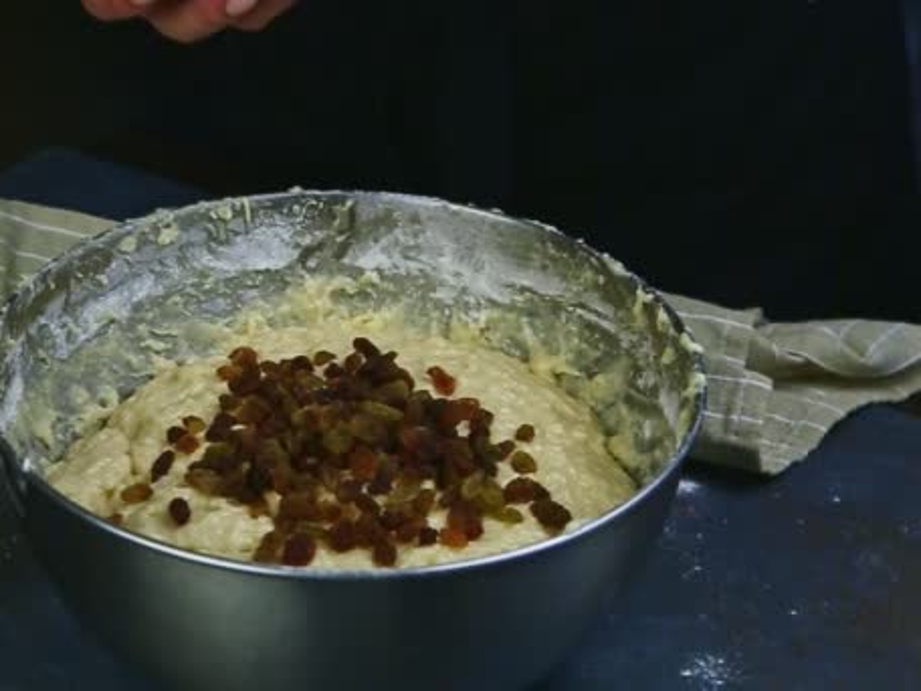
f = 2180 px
**Question:** How do the pile of raisin and the bowl rim compare, which is closer to the camera?
A. the bowl rim
B. the pile of raisin
**Answer:** A. the bowl rim

**Question:** how big is the pile of raisin lengthwise
A. 77.1 cm
B. 35.7 cm
C. 7.6 cm
D. 16.5 cm
**Answer:** D. 16.5 cm

**Question:** need distance the bowl rim at pixel (334,576) to the pile of raisin at pixel (352,455)
A. 24.3 cm
B. 8.9 cm
C. 14.7 cm
D. 40.1 cm
**Answer:** C. 14.7 cm

